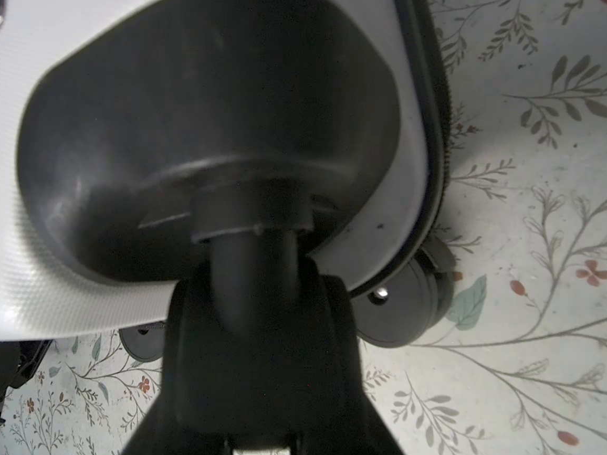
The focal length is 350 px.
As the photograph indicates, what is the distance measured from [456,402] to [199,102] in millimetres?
230

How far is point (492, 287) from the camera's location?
0.22 metres

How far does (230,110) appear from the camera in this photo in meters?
0.06

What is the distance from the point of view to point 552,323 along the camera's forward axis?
0.677 feet

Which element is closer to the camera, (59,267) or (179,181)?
(179,181)

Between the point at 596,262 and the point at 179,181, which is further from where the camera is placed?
the point at 596,262

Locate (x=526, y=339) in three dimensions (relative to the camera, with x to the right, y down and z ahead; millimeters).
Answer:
(119, 56, 211)

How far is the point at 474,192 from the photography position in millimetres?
223

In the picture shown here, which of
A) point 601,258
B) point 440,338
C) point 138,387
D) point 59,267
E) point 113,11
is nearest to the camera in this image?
point 113,11

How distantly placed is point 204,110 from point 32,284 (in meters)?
0.06

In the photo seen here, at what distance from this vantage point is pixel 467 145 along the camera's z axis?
225mm

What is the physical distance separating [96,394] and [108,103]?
1.420ft

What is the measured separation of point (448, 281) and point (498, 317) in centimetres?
3.1

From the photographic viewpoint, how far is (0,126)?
0.255ft

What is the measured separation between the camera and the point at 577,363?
20.2 centimetres

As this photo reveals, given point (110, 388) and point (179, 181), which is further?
point (110, 388)

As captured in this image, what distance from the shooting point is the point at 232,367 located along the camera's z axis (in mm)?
71

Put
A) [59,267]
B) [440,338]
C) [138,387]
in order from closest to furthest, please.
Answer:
[59,267], [440,338], [138,387]

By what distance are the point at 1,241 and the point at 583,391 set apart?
10.07 inches

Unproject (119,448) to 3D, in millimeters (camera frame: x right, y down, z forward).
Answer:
(-195, 217, 368)

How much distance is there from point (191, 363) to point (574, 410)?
21.4 centimetres

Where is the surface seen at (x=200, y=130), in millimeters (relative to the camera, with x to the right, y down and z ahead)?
(-18, -16, 59)

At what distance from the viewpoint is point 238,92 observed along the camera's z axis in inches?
2.29
